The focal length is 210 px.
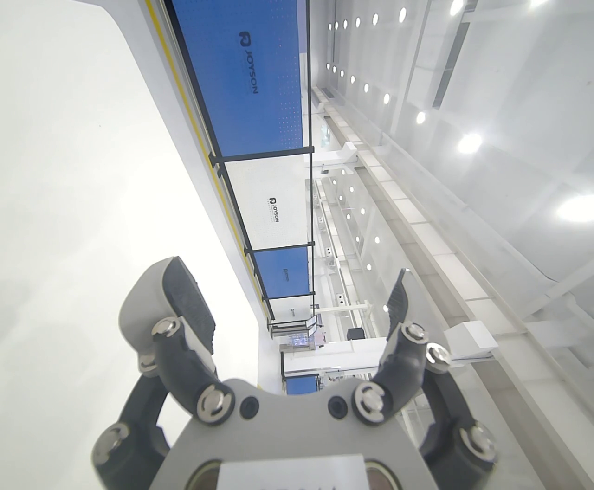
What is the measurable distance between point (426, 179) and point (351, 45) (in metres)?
4.23

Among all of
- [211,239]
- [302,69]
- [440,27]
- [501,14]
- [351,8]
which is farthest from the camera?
[351,8]

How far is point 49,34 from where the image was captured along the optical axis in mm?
174

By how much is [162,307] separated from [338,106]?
767.8 centimetres

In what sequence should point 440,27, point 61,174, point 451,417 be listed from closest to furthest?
point 451,417 < point 61,174 < point 440,27

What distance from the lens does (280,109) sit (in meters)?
1.32

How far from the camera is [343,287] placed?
16.201 feet

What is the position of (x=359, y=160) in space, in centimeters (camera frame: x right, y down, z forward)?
(178.3, -224.5, 529.7)

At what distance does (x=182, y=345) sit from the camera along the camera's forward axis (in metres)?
0.07

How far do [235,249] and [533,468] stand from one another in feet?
13.99

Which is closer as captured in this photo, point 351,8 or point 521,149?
point 521,149

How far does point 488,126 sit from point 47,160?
4032 mm

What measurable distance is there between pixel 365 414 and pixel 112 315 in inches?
10.38

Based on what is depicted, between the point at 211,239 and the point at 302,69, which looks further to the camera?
the point at 302,69

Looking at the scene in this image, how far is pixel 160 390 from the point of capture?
80 mm

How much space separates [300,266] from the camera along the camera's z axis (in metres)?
2.51

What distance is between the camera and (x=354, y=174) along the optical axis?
559.8 centimetres

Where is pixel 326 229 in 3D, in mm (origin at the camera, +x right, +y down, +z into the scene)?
(1007, -512, 5660)

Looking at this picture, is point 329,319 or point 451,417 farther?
point 329,319

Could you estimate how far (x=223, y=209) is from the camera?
202.2cm

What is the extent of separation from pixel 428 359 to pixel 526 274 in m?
3.99

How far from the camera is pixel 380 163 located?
16.101 ft

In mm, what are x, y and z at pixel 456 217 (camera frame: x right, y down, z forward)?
(2792, -511, 3472)
